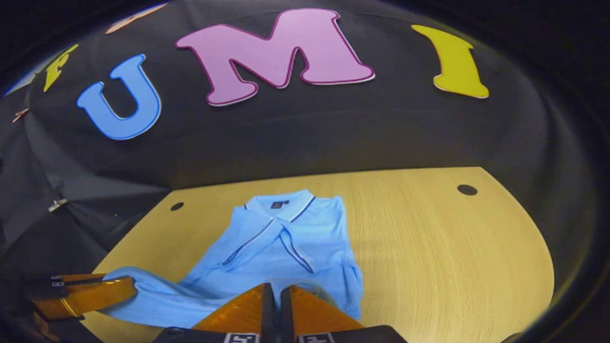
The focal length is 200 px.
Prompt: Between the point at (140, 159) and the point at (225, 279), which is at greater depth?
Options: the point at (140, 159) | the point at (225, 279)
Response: the point at (140, 159)

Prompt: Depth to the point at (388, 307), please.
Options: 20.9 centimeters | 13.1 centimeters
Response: 20.9 centimeters

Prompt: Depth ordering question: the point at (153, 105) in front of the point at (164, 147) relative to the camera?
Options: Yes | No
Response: Yes

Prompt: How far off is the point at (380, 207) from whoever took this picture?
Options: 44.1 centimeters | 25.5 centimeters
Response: 44.1 centimeters

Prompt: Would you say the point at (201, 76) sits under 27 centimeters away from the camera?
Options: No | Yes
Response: No

